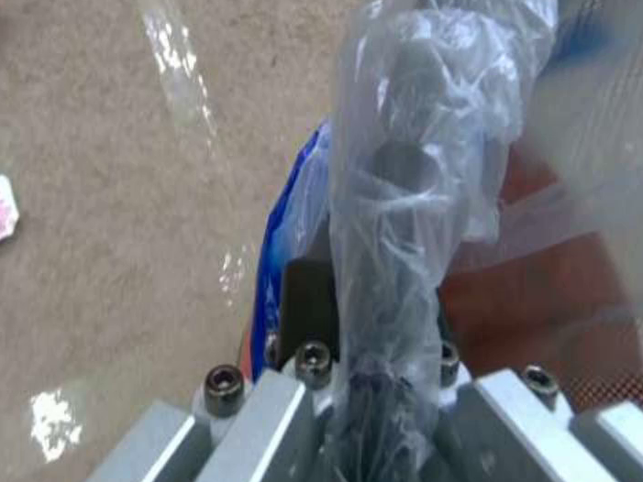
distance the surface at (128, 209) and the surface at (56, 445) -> 16.5 cm
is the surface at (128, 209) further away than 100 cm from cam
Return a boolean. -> false
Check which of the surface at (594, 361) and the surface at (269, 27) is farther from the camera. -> the surface at (269, 27)
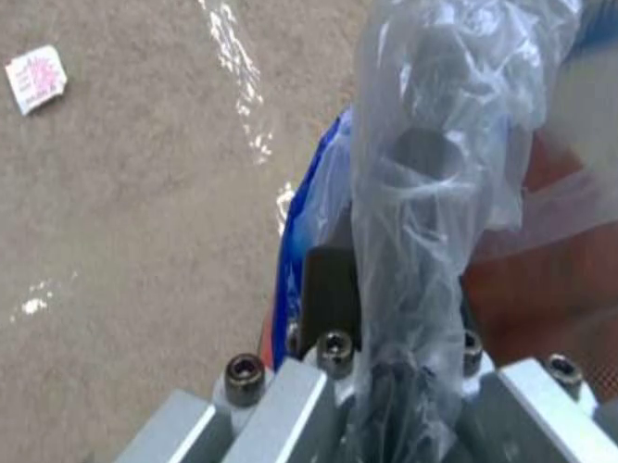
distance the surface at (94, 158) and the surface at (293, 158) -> 19.5 cm
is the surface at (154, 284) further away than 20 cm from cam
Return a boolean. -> true
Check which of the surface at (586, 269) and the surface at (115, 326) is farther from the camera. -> the surface at (115, 326)
